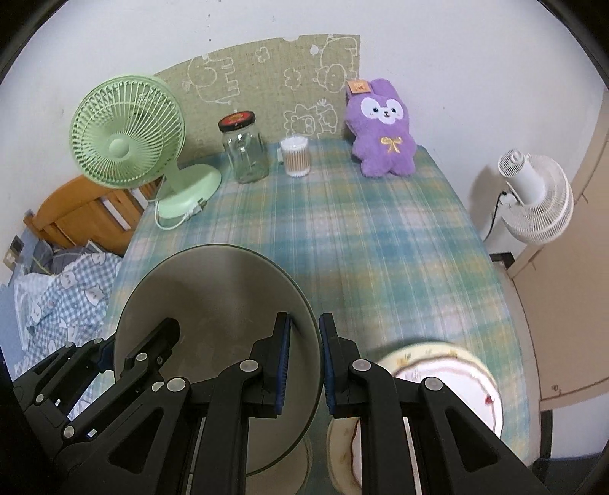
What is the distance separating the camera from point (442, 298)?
0.948ft

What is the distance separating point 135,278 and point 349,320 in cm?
38.6

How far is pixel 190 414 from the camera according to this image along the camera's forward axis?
2.39 inches

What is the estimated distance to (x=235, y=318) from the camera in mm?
153

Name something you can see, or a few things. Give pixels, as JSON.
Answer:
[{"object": "white floor fan", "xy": [533, 194]}]

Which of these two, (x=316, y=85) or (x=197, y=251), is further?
(x=316, y=85)

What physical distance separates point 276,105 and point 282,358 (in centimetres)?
53.0

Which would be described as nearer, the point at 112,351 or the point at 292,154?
the point at 112,351

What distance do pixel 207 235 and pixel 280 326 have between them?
34.4 cm

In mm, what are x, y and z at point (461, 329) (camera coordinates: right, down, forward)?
(219, 94, 260)

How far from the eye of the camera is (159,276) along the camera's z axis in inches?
5.01

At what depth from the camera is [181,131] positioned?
0.985 ft

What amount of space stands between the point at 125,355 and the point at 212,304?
0.235ft

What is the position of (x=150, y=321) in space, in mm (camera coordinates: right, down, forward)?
(-99, 40, 127)

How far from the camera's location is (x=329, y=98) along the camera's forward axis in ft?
1.41

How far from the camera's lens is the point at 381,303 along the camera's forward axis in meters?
0.30

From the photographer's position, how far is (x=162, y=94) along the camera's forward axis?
228 mm

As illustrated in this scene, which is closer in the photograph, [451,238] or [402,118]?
[451,238]
